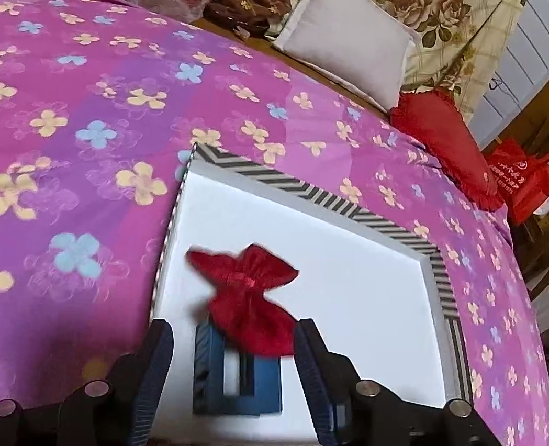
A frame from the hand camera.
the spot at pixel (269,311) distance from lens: 19.1 centimeters
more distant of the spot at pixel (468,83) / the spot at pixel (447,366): the spot at pixel (468,83)
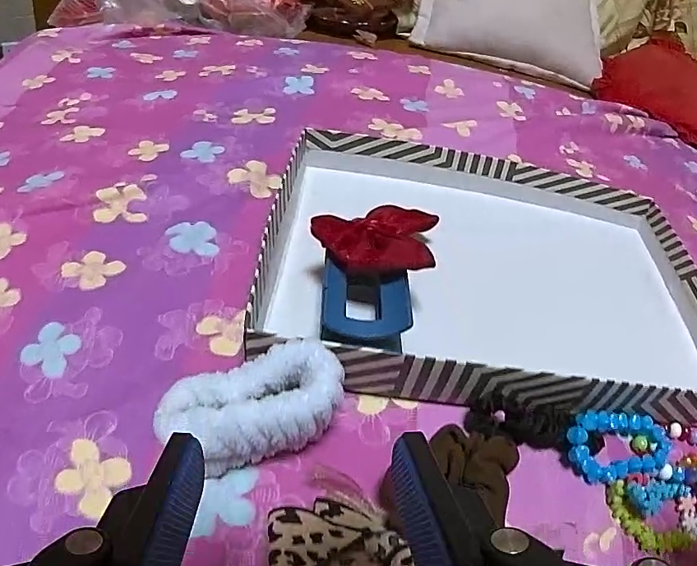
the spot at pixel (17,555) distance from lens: 16.7 centimeters
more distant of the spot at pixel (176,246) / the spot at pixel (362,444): the spot at pixel (176,246)
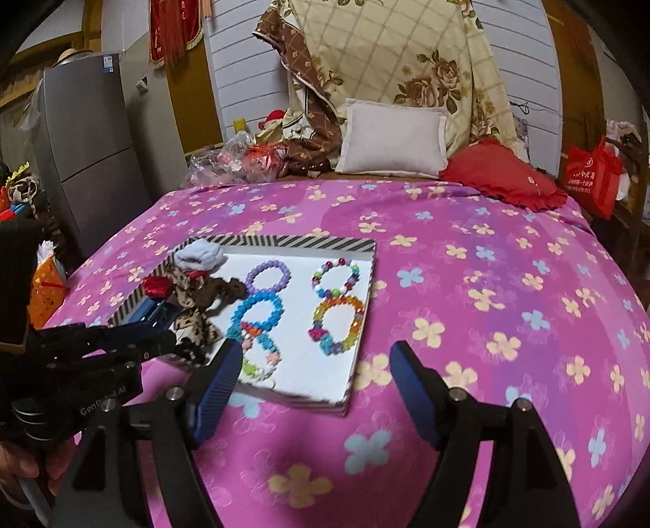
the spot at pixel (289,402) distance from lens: 18.2 centimeters
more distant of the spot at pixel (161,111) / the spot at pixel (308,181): the spot at pixel (161,111)
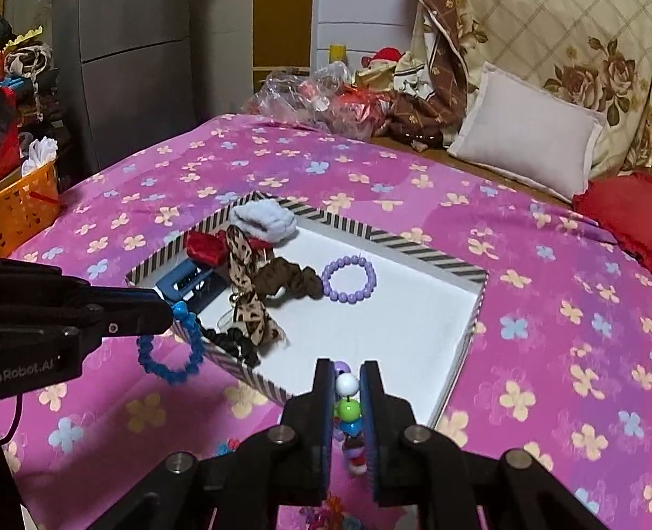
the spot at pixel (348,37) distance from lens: 107.4 centimeters
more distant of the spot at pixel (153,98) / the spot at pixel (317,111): the spot at pixel (153,98)
